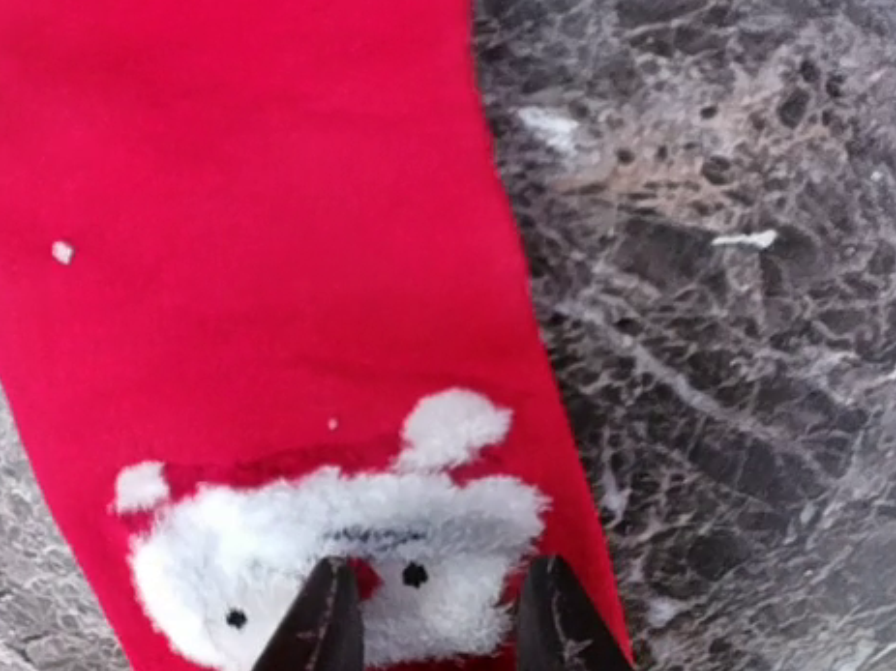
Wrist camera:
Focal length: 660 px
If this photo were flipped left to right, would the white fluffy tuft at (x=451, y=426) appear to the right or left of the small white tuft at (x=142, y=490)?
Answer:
left
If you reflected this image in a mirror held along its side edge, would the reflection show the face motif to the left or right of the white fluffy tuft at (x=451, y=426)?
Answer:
right
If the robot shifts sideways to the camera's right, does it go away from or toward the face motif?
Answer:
away from
